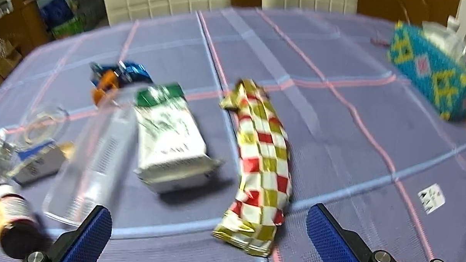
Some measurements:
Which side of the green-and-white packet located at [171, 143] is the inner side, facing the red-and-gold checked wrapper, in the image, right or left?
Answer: right
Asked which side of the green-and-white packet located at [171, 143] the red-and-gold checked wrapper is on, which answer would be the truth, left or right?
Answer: right
